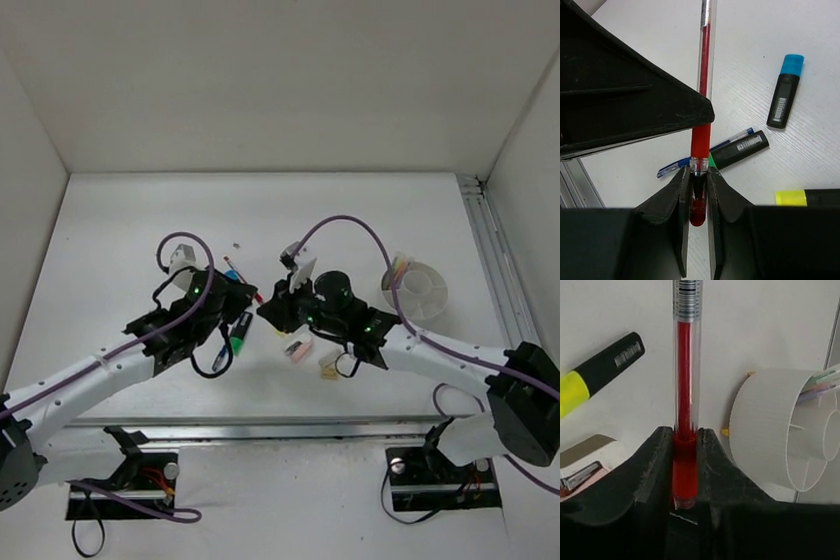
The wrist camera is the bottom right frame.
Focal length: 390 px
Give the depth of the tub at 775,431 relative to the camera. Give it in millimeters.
421 millimeters
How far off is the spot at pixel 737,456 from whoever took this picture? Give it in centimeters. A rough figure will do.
47 centimeters
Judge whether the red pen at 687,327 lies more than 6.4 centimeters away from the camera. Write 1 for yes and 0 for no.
1
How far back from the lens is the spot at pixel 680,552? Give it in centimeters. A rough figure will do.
16 centimeters
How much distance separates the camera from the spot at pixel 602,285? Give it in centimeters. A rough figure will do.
31 centimeters
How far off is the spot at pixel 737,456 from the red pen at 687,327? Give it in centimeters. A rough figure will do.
37 centimeters
